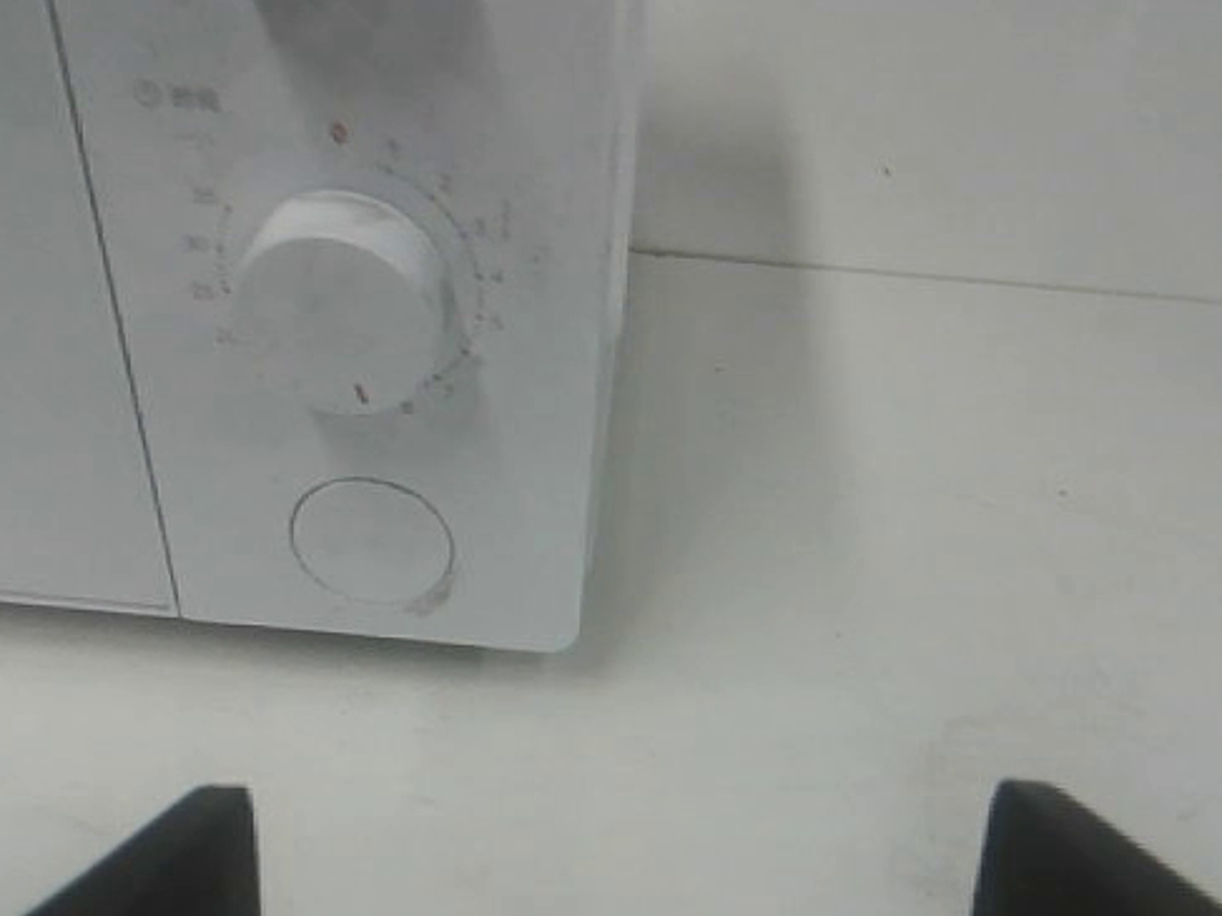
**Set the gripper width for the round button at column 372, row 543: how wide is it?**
34 millimeters

